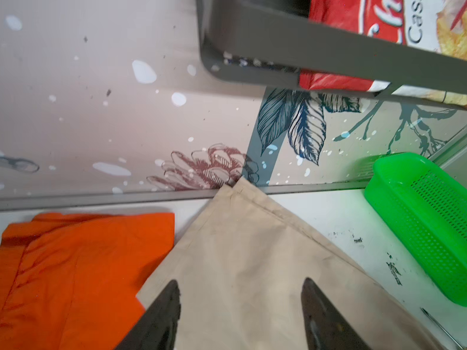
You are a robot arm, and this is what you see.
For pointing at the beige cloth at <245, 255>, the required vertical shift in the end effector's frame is down.
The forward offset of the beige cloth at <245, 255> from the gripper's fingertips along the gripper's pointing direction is 22.9 centimetres.
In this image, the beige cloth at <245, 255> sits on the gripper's right.
